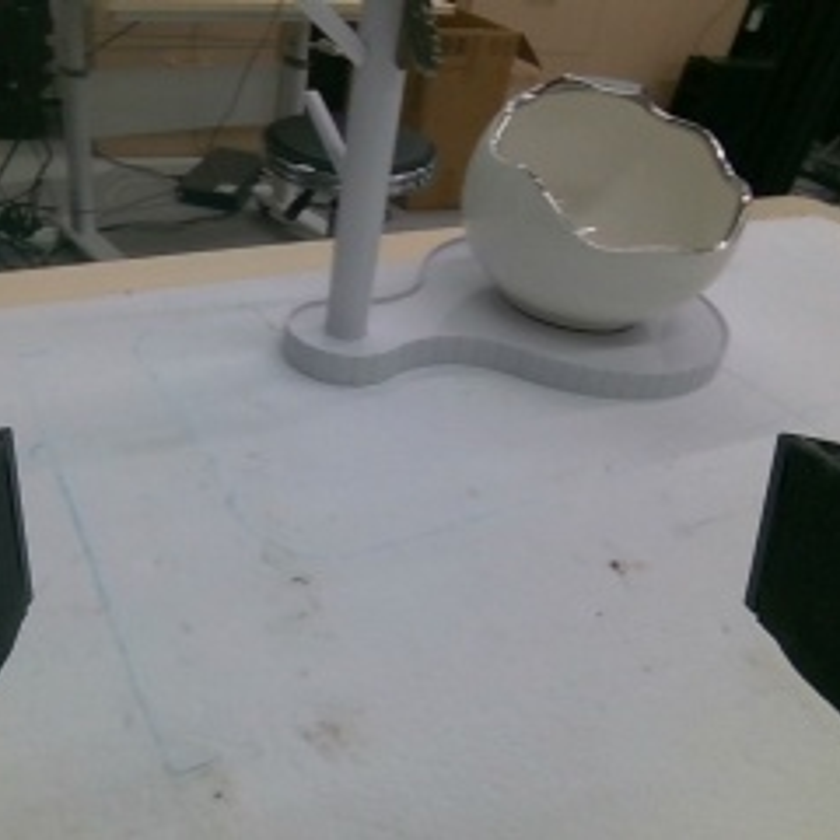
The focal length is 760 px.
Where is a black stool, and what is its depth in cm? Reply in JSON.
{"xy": [299, 162], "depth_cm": 125.8}
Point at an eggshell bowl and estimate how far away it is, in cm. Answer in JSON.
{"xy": [607, 197], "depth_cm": 42.0}
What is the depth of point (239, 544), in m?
0.260
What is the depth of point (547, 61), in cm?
276.1
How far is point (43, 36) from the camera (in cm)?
237.5
